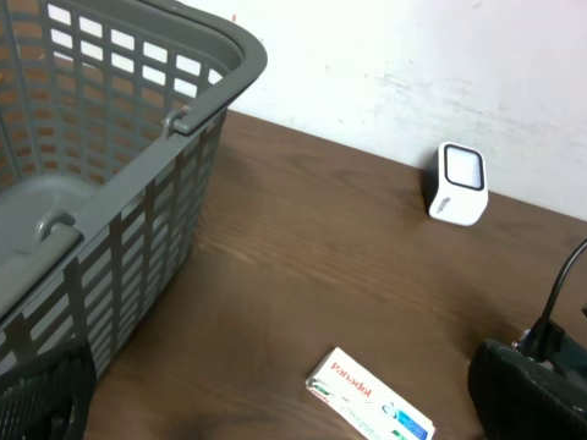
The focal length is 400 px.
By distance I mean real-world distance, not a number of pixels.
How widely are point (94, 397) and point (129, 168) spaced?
0.27 meters

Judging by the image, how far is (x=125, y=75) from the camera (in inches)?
15.13

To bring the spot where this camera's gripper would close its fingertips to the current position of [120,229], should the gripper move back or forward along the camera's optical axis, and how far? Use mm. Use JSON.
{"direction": "forward", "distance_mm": 131}

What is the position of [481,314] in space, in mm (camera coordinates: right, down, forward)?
(258, 130, 554)

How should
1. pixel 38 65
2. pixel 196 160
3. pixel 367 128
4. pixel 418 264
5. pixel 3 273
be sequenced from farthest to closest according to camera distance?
pixel 367 128, pixel 418 264, pixel 38 65, pixel 196 160, pixel 3 273

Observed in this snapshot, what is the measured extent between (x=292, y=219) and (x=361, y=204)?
0.13 meters

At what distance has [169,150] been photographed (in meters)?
0.22

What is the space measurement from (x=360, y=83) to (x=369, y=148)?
13.0 centimetres

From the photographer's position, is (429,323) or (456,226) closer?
(429,323)

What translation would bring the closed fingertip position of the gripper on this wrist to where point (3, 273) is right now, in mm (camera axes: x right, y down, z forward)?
(-100, -14, 43)

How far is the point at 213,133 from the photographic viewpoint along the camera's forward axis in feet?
1.03

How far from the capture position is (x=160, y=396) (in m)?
0.38

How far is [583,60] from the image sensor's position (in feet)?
2.00

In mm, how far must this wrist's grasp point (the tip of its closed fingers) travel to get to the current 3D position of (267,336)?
370

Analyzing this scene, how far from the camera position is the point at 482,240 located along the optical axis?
26.25 inches

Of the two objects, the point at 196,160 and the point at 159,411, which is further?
the point at 159,411

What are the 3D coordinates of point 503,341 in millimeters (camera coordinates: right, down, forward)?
(276, 160, 530)

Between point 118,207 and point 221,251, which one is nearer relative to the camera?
point 118,207

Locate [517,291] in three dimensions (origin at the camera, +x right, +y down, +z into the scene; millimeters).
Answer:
(336, 107, 604)

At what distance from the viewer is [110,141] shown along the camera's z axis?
439mm

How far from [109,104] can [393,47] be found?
45.3cm

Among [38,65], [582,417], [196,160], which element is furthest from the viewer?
[38,65]

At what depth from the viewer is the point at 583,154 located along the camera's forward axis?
0.70 m

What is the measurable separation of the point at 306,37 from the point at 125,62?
35.4cm

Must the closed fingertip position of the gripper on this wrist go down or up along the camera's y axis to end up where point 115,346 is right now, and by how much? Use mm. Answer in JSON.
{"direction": "down", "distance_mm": 77}

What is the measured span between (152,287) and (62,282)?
177 mm

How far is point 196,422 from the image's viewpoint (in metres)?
0.37
